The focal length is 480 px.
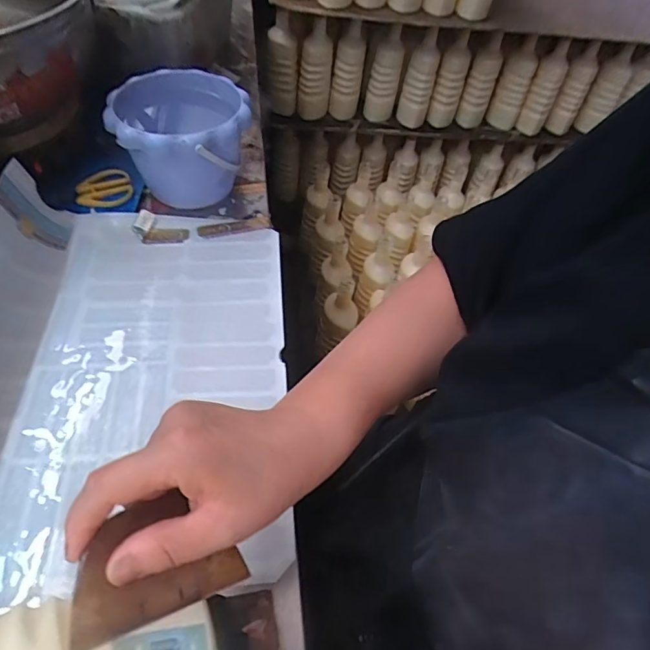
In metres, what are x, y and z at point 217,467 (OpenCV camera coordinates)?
(-0.055, 0.073, 0.245)

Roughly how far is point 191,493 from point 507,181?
1393mm

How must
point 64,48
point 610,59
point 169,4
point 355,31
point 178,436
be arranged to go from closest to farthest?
point 178,436 < point 64,48 < point 169,4 < point 355,31 < point 610,59

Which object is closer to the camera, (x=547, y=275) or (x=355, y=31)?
(x=547, y=275)

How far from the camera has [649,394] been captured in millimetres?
189

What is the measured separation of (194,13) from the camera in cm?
65.7

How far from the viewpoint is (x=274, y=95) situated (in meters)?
1.215

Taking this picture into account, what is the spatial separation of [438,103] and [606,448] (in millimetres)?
1281

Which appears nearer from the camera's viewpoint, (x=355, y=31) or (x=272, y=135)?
(x=355, y=31)

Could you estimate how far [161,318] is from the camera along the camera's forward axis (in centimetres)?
49.0

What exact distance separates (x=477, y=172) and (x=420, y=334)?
1.205m

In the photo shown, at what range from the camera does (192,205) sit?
58.9cm

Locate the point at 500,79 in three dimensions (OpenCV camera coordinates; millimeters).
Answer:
(464, -648, 1271)

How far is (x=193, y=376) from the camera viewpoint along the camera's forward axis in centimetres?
45.0

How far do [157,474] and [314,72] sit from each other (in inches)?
46.13

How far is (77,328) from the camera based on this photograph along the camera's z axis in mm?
473

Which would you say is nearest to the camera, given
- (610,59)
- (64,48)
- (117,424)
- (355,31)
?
(117,424)

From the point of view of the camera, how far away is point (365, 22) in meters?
1.077

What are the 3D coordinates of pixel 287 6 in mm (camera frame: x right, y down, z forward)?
(-82, -688, 1039)

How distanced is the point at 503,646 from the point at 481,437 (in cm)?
9.6

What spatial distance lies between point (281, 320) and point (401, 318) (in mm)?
176

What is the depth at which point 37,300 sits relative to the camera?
1.602ft
